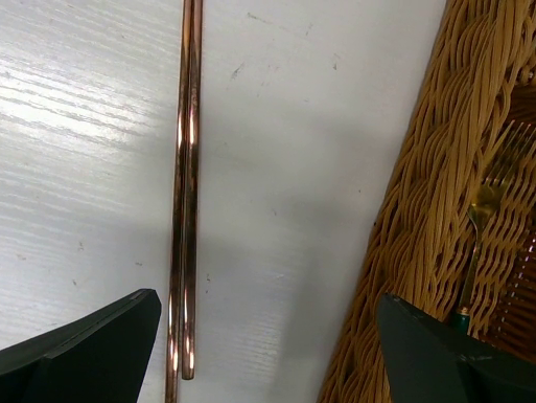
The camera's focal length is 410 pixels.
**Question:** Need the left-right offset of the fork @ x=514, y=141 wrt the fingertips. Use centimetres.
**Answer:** It comes to 13.8 cm right.

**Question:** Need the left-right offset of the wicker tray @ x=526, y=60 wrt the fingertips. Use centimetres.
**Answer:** It comes to 10.6 cm right.

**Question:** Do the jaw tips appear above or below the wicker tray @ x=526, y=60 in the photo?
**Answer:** In the photo, the jaw tips are below the wicker tray @ x=526, y=60.

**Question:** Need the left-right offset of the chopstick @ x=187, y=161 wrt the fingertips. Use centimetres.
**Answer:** It comes to 3.9 cm left.

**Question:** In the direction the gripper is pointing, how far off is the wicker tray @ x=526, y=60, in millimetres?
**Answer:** Looks like 87 mm.

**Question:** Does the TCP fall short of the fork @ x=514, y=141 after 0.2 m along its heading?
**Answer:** Nope.

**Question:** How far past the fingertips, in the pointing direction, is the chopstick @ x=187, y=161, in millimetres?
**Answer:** About 77 mm along the axis.

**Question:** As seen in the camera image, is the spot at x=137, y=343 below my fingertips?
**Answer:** Yep.

